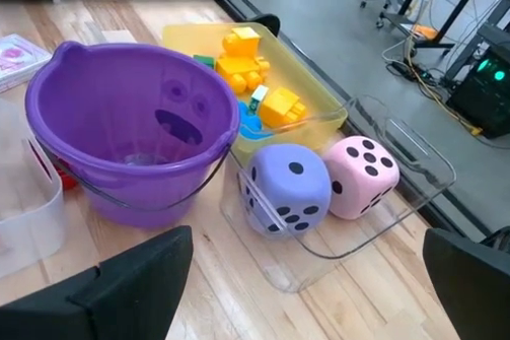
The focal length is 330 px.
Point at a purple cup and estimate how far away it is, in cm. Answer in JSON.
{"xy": [132, 126], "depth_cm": 37.0}
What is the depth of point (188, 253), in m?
0.104
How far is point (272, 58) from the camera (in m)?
0.573
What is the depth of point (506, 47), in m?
2.342
